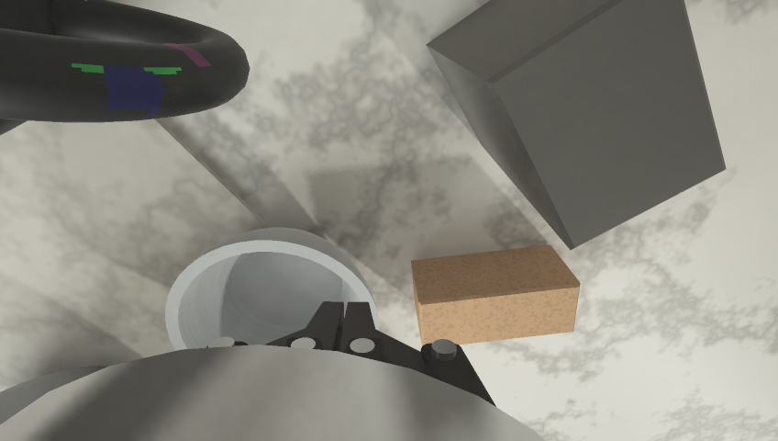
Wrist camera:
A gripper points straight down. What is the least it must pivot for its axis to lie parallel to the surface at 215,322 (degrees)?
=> 23°
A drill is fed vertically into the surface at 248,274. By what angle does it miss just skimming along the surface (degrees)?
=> 90°
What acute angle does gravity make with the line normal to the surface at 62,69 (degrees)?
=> 41°
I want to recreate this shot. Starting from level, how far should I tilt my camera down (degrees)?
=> 62°
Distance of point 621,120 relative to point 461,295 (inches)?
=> 3 inches
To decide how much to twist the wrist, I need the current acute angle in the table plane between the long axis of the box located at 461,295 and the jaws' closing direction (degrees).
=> 6°
